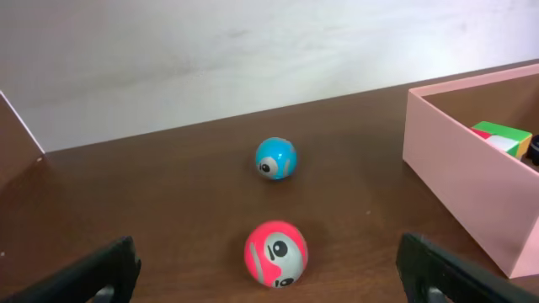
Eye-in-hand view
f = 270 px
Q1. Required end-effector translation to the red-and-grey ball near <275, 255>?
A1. 0.2 inches right, 4.1 inches down, 3.7 inches forward

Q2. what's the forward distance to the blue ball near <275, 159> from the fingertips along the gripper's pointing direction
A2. 10.0 inches

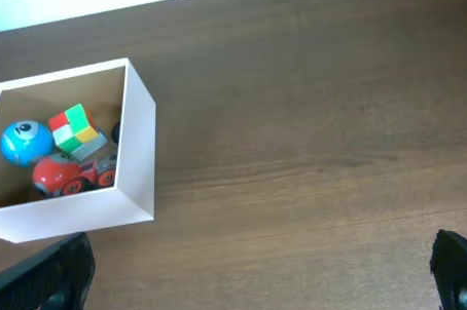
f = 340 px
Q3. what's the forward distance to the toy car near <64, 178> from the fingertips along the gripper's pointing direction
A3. 10.9 inches

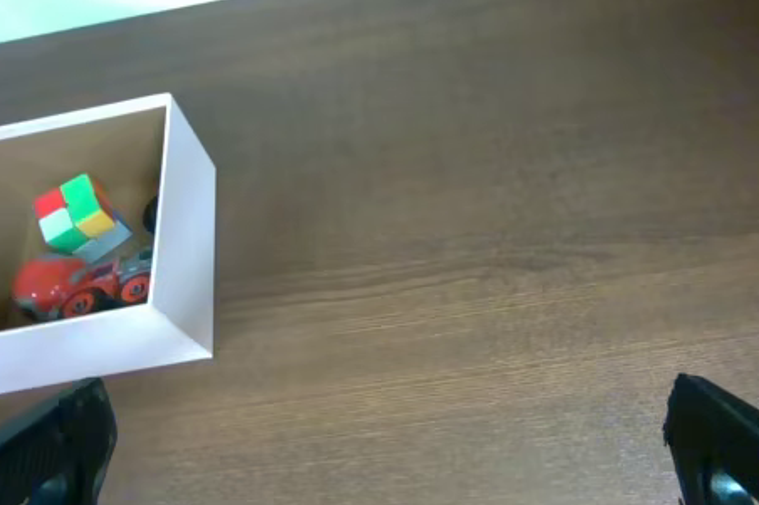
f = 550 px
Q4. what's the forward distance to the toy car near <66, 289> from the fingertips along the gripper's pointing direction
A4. 10.9 inches

